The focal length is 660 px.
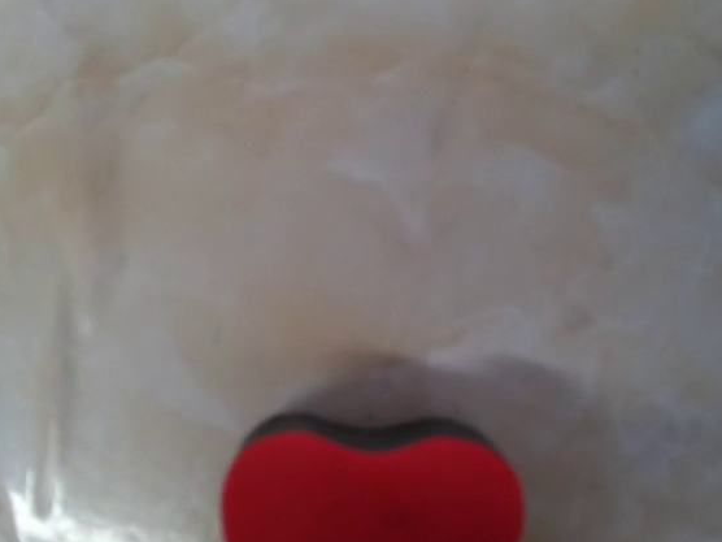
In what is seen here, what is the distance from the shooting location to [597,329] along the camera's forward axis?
0.095 meters

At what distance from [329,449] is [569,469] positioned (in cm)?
3.8

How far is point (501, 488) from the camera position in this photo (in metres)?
0.082

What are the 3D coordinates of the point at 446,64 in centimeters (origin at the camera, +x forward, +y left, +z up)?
(9.6, -1.3, 3.1)

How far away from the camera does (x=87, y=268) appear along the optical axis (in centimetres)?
9.6

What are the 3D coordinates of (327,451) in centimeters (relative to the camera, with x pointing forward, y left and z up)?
(8.3, 0.4, -2.3)

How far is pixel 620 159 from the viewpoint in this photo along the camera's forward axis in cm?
9.5

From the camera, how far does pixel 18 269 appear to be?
96 mm

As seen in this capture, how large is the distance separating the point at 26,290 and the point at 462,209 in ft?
0.222

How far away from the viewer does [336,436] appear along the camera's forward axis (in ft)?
0.289

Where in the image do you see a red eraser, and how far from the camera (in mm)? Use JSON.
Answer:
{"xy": [372, 519], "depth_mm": 82}

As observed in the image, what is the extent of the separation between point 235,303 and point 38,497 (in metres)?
0.045

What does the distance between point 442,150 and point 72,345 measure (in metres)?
0.063

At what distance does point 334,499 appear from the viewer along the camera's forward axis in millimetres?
82

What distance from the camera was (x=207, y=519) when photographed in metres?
0.095
